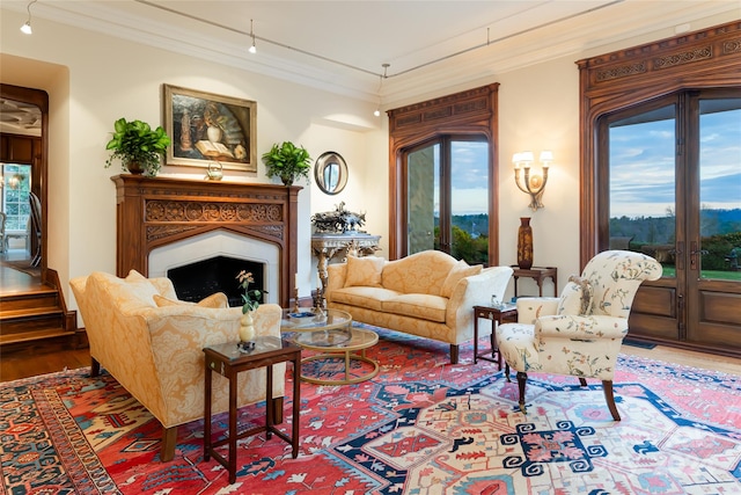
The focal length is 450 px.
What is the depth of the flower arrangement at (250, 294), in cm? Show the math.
Opposite edges: (244, 269), (252, 311)
Real size ≈ 24.0 cm
Size in pixels = √((252 − 244)² + (311 − 269)²) = 43 px
Depth = focal length × real size / size in pixels = 450 × 24.0 / 43 = 251.2 cm
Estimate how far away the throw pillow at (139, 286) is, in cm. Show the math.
Opposite edges: (124, 280), (156, 304)
Real size ≈ 28.2 cm
Size in pixels = √((156 − 124)² + (304 − 280)²) = 40 px
Depth = focal length × real size / size in pixels = 450 × 28.2 / 40 = 317.2 cm
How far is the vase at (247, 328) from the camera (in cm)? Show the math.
Opposite edges: (247, 311), (247, 342)
Real size ≈ 17.2 cm
Size in pixels = 342 − 311 = 31 px
Depth = focal length × real size / size in pixels = 450 × 17.2 / 31 = 249.7 cm
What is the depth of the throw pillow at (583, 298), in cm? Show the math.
Opposite edges: (577, 275), (587, 314)
Real size ≈ 28.9 cm
Size in pixels = √((587 − 577)² + (314 − 275)²) = 40 px
Depth = focal length × real size / size in pixels = 450 × 28.9 / 40 = 325.1 cm
